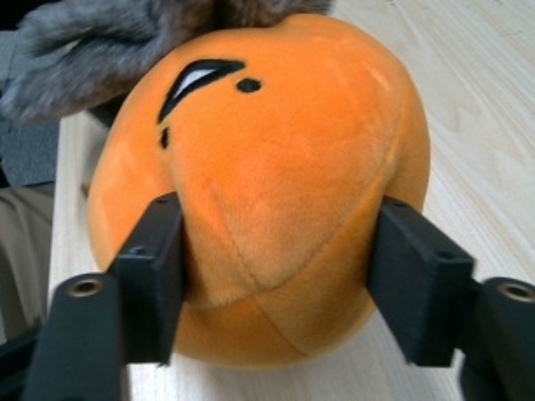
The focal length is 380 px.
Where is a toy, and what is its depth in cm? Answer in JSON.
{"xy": [129, 21], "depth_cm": 14.1}
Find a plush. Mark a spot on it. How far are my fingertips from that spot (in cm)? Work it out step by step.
Where the fingertips would meet: at (268, 214), depth ≈ 11.2 cm
Plush: at (270, 124), depth ≈ 8.7 cm
Forward = object depth - fingertip depth = 8.7 - 11.2 = -2.5 cm
Right of the fingertips ≈ -0.1 cm
Down from the fingertips ≈ -2.2 cm
Distance = √(forward² + right² + down²) = √((-2.5)² + (-0.1)² + (-2.2)²) = 3.3 cm
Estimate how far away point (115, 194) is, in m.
0.101
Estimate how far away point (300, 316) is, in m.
0.086
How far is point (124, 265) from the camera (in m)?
0.068
